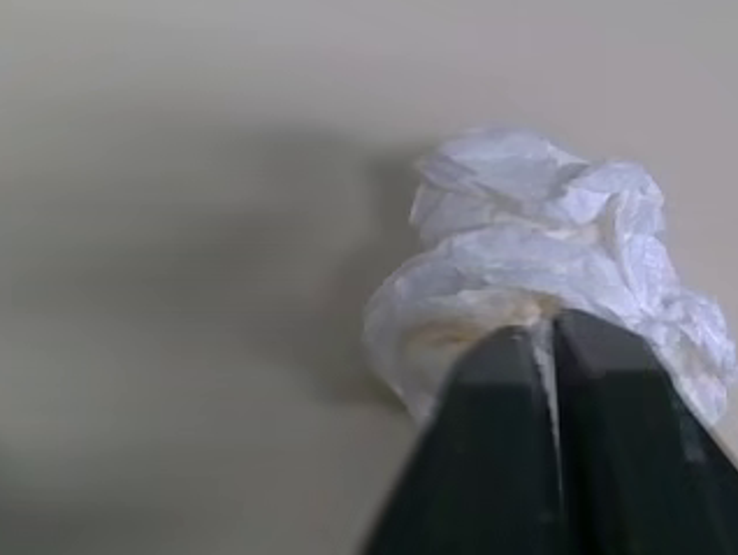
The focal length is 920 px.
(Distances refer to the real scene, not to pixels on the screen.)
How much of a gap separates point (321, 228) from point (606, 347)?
0.073 m

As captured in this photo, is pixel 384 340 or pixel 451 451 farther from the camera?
pixel 384 340

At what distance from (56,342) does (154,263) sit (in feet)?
0.061

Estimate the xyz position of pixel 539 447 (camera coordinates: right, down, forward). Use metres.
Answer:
(0.013, 0.013, 0.070)

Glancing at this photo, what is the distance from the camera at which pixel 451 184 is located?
12.9 centimetres

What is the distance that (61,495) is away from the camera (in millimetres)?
116

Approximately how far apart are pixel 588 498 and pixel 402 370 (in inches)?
2.00

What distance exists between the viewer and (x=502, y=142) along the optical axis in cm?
13.3

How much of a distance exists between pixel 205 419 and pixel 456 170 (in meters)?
0.048

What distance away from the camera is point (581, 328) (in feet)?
0.303

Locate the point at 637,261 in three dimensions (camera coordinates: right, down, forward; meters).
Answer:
(0.037, -0.002, 0.123)

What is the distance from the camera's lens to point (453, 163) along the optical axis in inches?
5.12

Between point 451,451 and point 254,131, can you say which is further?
point 254,131

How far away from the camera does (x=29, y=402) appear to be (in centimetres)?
12.3

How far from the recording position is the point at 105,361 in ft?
0.422

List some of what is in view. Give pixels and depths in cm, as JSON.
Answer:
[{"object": "crumpled white tissue", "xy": [548, 240], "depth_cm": 11.9}]

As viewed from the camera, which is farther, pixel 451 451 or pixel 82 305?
pixel 82 305

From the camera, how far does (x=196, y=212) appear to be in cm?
14.6
